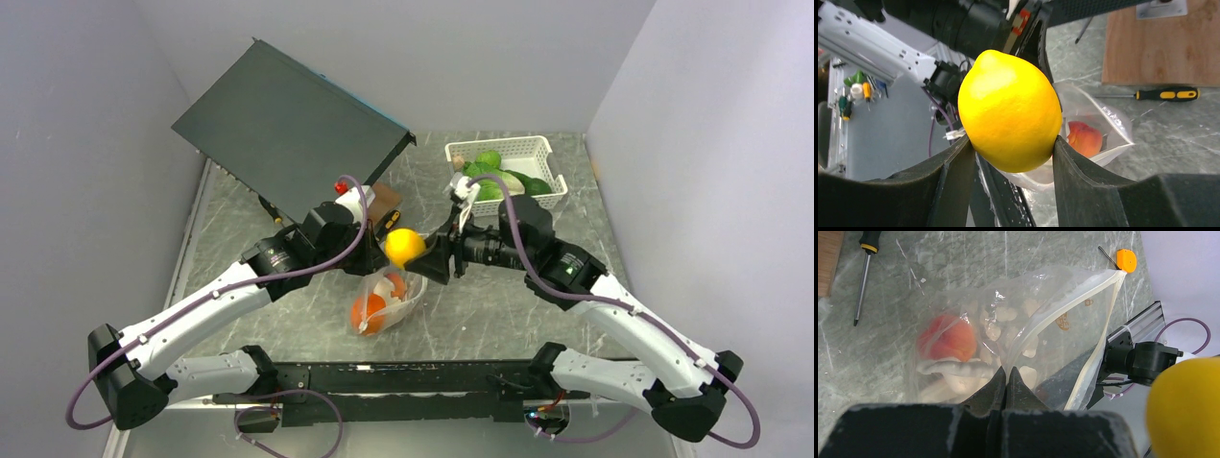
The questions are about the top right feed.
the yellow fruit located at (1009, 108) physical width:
0.067 metres.
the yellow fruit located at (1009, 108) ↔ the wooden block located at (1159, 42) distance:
0.475 metres.
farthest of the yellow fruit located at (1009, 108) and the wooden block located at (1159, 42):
The wooden block.
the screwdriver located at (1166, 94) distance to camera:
0.390 metres.
